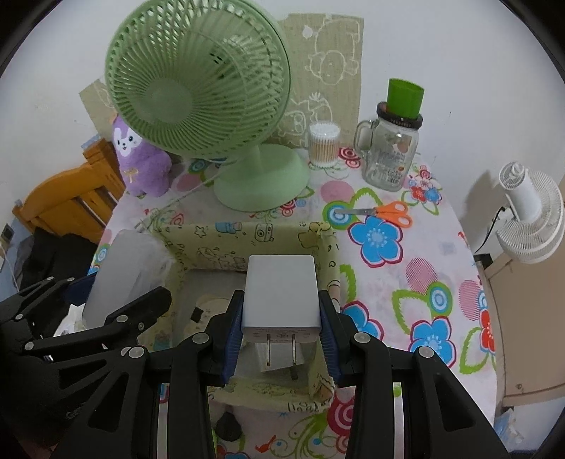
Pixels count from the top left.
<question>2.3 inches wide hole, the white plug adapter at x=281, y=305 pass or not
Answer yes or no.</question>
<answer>Yes</answer>
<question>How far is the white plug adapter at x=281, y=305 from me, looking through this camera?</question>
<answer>About 4 inches</answer>
